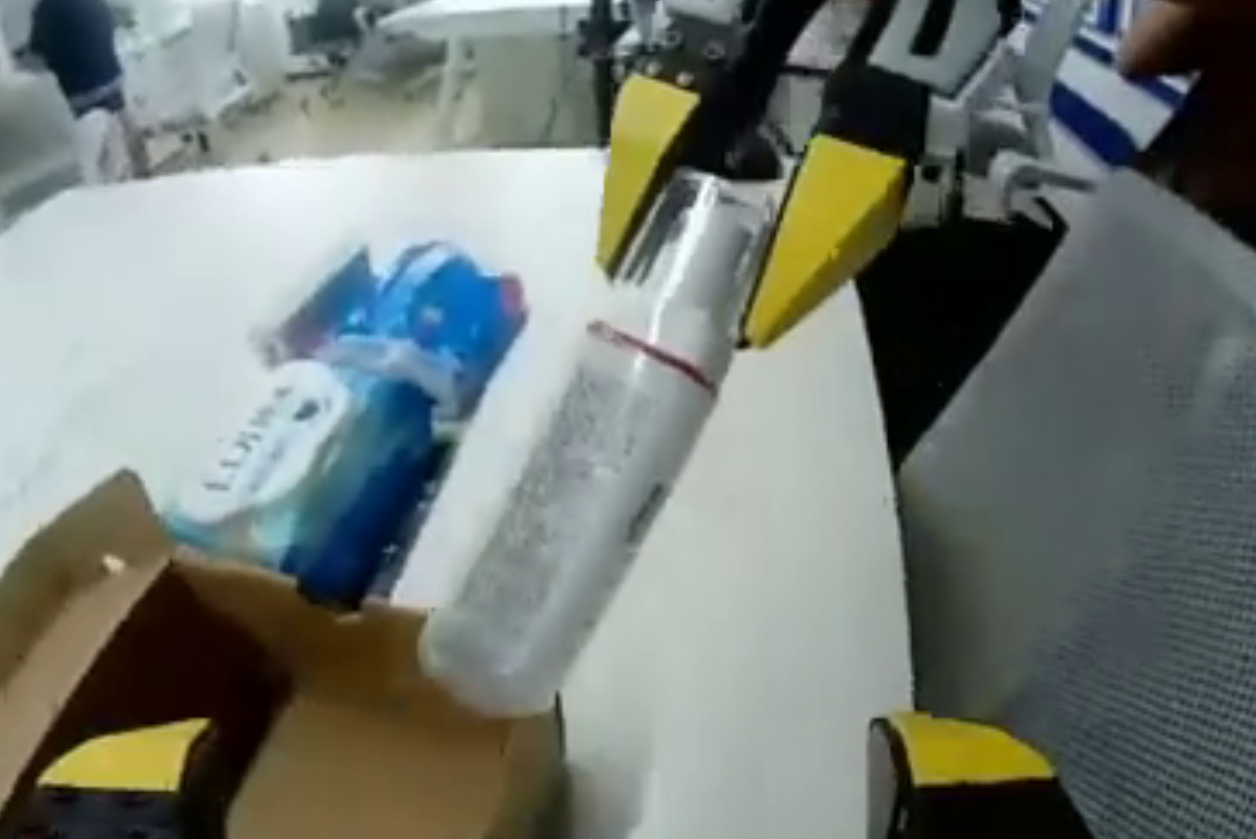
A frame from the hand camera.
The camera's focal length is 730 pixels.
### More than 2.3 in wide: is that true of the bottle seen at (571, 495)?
No.

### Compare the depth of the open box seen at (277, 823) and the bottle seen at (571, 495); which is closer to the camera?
bottle

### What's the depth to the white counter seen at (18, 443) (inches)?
18.7

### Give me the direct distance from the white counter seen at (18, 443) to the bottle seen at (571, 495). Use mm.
532

